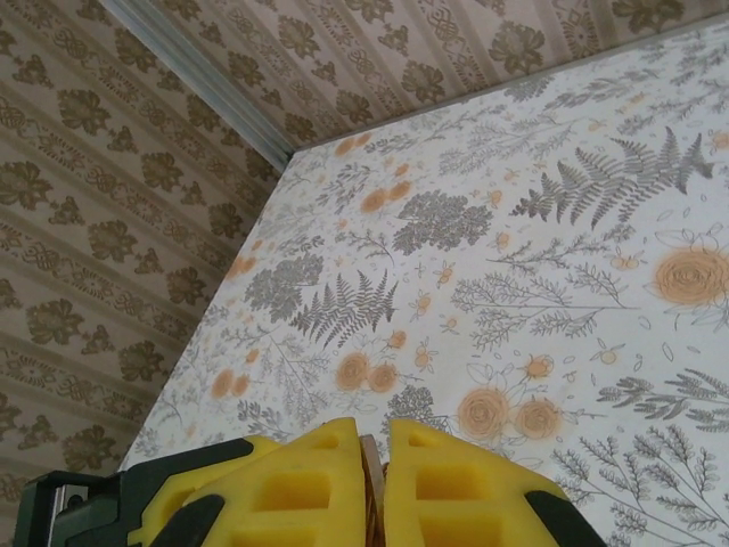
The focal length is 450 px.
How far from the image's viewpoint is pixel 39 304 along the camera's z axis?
24.15 inches

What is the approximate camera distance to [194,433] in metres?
0.547

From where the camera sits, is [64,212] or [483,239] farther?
[64,212]

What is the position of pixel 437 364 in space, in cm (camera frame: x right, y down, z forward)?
(6.1, 7.9, 38.6)

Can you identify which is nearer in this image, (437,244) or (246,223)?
(437,244)

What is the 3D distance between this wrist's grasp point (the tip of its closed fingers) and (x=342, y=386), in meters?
0.356

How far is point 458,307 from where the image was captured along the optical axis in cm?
40.5

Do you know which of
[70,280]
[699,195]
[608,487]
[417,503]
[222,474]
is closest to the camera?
[417,503]

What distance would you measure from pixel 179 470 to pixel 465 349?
0.920ft

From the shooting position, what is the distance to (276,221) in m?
0.723

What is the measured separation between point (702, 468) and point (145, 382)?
724 mm

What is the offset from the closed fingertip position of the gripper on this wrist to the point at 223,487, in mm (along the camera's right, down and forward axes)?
(-23, -4, -28)

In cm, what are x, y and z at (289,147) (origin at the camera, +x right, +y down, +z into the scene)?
(-15.5, -24.9, 88.3)

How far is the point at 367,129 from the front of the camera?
719 millimetres

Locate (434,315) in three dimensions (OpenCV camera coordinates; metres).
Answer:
(0.062, 0.039, 0.417)

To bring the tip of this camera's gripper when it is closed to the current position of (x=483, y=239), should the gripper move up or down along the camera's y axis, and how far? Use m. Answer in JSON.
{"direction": "up", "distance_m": 0.068}

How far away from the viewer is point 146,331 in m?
0.717

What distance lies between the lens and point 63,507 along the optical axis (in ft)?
0.455

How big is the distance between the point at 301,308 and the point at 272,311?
0.187 ft

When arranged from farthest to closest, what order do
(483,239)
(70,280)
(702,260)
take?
(70,280)
(483,239)
(702,260)

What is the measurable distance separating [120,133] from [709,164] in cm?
75.1

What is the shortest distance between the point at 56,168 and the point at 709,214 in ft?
2.511

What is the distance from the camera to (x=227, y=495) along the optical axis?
0.063m

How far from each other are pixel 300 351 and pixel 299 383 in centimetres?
4.1

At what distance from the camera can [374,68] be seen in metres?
0.647

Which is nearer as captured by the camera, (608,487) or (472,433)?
(608,487)

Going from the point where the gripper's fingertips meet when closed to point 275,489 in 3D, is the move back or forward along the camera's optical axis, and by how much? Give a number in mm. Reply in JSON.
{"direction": "back", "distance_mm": 22}
